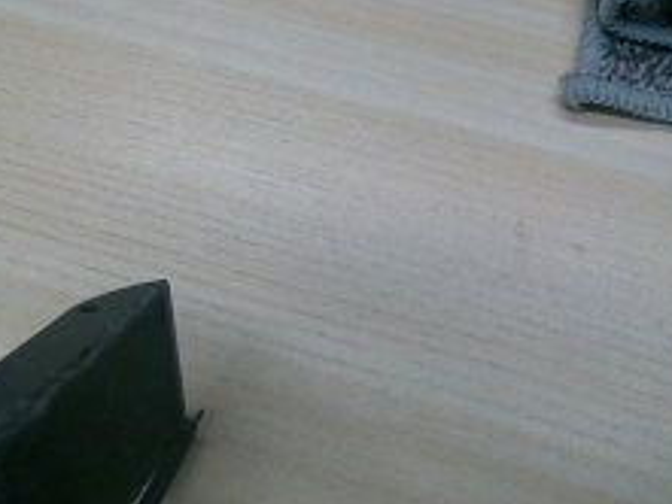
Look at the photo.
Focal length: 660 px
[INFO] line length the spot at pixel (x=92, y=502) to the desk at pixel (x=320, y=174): 7 centimeters
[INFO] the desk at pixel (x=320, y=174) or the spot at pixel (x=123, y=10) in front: The desk at pixel (x=320, y=174)
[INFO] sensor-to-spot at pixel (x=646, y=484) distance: 9 centimeters
